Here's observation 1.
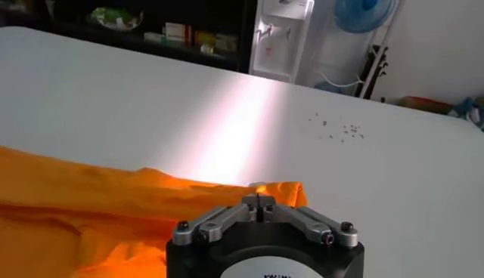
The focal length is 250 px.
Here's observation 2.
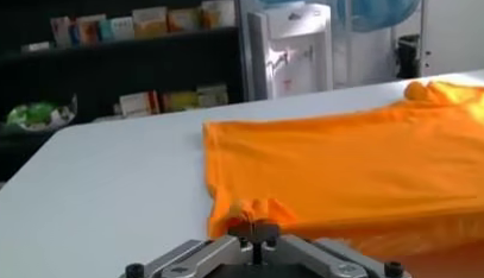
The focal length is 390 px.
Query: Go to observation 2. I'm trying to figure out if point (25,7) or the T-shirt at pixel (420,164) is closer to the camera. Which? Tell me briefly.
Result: Looks like the T-shirt at pixel (420,164).
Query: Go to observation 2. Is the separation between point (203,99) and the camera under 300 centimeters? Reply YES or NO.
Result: YES
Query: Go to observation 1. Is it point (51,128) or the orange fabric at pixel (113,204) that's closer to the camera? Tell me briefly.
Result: The orange fabric at pixel (113,204) is the nearer one.
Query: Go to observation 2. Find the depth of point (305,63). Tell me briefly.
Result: Maybe 167.5 centimeters.
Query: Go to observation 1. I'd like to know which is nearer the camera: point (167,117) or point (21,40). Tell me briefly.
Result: Point (167,117), I think.
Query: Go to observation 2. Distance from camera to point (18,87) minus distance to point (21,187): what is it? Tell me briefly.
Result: Roughly 137.4 centimeters farther from the camera.
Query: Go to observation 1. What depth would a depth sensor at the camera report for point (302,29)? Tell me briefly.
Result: About 136.2 centimeters from the camera.
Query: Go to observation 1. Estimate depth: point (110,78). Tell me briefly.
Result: Looks like 51.3 centimeters.
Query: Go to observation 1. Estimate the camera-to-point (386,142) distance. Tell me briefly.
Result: Approximately 44.5 centimeters.
